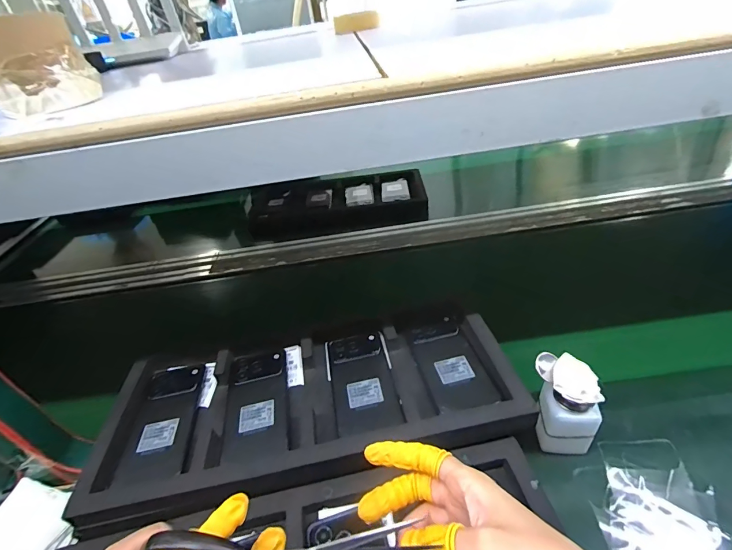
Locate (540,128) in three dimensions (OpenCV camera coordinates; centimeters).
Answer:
(14.2, -11.9, 30.5)

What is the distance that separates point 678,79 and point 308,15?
101.06 inches

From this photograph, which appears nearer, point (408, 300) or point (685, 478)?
point (685, 478)

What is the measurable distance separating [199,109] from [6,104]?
216mm

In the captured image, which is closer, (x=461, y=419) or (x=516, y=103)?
(x=516, y=103)

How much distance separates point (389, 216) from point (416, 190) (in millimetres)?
111

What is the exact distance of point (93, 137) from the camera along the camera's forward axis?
0.885ft

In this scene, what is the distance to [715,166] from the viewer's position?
1701 millimetres

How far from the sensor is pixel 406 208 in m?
0.99

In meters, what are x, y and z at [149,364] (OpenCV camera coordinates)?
(-0.302, 0.125, 0.524)

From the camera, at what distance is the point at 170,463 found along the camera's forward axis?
0.41m

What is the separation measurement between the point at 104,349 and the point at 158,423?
0.75m

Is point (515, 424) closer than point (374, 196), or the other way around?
point (515, 424)

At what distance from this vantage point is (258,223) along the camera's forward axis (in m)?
1.23

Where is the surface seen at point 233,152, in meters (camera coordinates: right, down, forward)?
(-0.105, -0.097, 0.299)

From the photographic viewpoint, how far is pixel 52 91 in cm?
34.6

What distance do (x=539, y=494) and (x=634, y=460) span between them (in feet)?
0.49

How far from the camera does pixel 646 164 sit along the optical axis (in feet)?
6.01

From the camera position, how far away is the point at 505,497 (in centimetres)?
22.6

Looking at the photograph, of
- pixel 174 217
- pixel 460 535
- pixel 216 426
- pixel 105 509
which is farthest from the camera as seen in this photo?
pixel 174 217

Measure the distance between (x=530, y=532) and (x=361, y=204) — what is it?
874 mm

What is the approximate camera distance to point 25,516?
0.44m

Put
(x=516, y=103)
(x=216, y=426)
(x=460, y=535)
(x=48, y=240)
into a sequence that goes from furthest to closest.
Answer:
(x=48, y=240) > (x=216, y=426) > (x=516, y=103) > (x=460, y=535)
